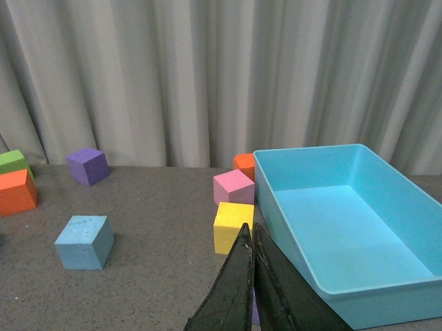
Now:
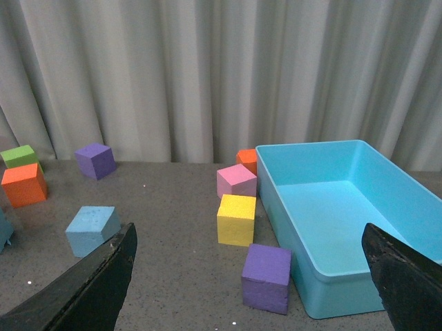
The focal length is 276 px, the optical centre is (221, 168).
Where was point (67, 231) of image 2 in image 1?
[56, 243]
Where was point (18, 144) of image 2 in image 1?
[7, 149]
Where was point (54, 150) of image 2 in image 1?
[45, 154]
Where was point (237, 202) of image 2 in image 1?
[235, 210]
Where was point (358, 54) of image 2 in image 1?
[358, 55]
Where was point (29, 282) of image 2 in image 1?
[16, 297]
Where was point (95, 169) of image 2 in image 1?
[88, 174]
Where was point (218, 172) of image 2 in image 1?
[215, 178]
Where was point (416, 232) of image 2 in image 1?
[420, 241]
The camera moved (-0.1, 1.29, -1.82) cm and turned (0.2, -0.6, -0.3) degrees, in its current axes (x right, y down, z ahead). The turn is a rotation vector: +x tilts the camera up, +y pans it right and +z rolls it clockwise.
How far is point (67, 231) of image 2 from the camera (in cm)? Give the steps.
Same point in image 1: (56, 243)
Lens distortion: small
Corrected for the turn = (56, 243) rotated by (-0.2, 0.6, 0.3) degrees = (59, 243)
Disparity in y = 243 - 231 = 12 px
Pixels from centre = 243 - 168 = 75 px
Depth = (focal length * move down - pixels from centre * move ahead) / disparity = (276 * 1.29 - 75 * (-1.82)) / 12 = (356.04 - (-136.5)) / 12 = 492.54 / 12 = 41.0 cm
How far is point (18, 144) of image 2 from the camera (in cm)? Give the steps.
Same point in image 1: (7, 149)
Lens distortion: small
Corrected for the turn = (7, 149) rotated by (-0.2, 0.6, 0.3) degrees = (12, 149)
Disparity in x = 12 - 18 = -6 px, too small to triangulate
Depth ≈ 70.6 cm
